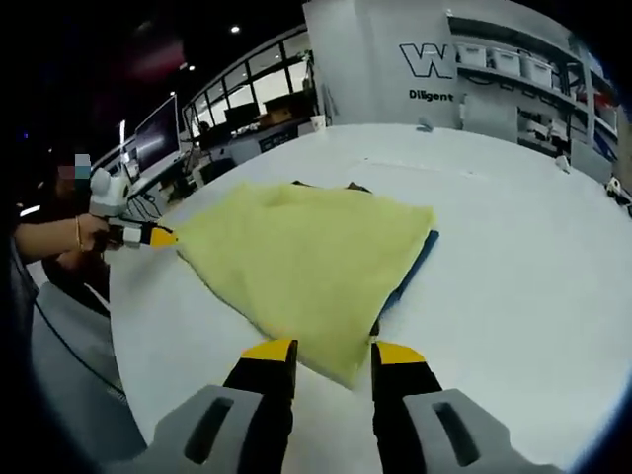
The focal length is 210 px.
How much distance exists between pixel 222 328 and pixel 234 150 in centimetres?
271.9

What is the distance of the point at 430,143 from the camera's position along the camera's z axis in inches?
20.36

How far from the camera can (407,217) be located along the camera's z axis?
0.734 ft

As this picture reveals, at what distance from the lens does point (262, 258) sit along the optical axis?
234mm

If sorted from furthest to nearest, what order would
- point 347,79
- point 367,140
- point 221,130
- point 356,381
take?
point 221,130
point 347,79
point 367,140
point 356,381

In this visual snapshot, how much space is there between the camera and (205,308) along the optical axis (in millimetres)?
196

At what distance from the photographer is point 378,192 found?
1.047 feet

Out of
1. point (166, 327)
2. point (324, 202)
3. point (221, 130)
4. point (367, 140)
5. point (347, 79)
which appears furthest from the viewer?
point (221, 130)

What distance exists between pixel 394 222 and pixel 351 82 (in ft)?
8.978

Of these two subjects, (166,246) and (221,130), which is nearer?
(166,246)

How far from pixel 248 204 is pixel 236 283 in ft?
0.588

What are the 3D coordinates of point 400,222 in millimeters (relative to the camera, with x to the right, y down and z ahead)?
(84, -24, 219)

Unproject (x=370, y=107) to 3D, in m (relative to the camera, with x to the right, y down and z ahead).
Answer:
(0.581, -1.708, 2.143)

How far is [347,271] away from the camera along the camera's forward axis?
18.5 cm

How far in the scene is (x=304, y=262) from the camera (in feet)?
0.690

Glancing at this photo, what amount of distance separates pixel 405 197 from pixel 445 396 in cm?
28.7

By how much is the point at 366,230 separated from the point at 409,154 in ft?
1.143

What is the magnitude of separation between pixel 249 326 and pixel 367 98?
2755mm

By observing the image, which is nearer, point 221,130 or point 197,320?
point 197,320

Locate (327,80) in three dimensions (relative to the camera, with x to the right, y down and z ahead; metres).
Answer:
(0.045, -2.184, 2.150)

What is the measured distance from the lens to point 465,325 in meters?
0.130

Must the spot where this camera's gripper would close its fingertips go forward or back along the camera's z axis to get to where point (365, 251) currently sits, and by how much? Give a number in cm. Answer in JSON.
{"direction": "forward", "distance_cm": 7.0}

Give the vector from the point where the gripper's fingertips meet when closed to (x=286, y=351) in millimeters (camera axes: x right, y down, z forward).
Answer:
(-30, -2, -33)

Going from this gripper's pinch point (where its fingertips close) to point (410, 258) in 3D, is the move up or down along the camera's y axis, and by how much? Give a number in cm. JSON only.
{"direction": "up", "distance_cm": 4.4}

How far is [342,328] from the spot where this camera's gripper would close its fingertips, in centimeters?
1.8

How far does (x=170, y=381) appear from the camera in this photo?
0.412 ft
